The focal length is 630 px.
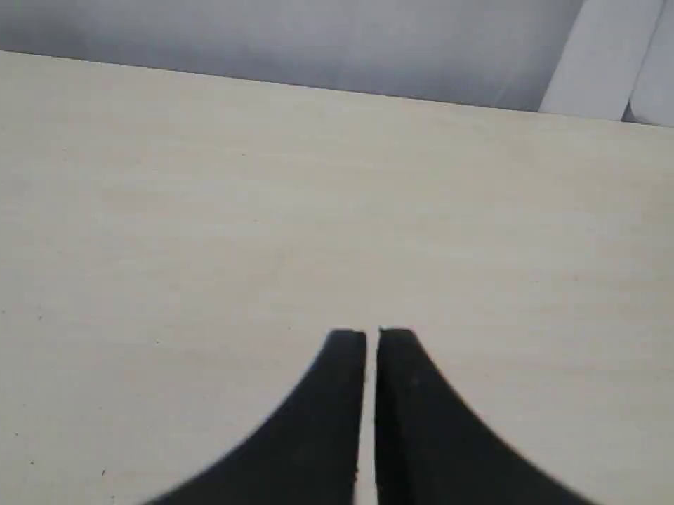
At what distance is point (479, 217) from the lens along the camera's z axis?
50.2 cm

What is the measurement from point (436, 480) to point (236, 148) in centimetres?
49.6

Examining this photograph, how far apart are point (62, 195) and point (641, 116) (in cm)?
63.6

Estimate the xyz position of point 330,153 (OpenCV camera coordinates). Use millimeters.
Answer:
(-6, -88, 557)

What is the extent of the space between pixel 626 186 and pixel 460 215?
197mm

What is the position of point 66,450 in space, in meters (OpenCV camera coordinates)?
(-0.120, 0.088, 0.288)

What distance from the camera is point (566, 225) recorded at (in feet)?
1.676

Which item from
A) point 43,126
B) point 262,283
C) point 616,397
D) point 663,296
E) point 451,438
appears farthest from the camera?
point 43,126

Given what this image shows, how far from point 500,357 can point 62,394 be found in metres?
0.238

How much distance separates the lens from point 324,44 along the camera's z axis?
68.4 centimetres

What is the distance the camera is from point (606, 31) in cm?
67.6

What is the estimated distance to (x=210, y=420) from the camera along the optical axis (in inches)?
12.21

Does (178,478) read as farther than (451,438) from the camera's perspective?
Yes

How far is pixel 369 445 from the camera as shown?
0.372 ft

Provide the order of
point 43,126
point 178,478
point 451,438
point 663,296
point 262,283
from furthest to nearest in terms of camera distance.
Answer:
1. point 43,126
2. point 663,296
3. point 262,283
4. point 178,478
5. point 451,438

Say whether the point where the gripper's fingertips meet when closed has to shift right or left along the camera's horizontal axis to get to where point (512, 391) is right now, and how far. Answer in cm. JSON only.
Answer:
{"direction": "right", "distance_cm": 9.1}

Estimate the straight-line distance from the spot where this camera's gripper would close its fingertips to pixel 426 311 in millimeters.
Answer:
282

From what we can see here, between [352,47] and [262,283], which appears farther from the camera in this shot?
[352,47]

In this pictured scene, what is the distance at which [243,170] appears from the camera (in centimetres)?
51.3

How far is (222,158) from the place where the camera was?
523 millimetres

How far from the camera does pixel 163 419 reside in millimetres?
308

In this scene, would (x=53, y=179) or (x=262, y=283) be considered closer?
(x=262, y=283)

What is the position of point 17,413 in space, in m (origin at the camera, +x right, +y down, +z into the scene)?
(-0.148, 0.075, 0.300)

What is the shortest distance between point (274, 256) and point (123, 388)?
139mm

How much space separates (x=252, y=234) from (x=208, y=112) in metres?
0.202

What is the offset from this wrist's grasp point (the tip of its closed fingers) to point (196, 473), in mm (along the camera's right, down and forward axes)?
(-69, 75, 165)

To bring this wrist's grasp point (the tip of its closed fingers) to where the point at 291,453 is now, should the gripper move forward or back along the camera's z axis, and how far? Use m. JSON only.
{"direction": "back", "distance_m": 0.047}
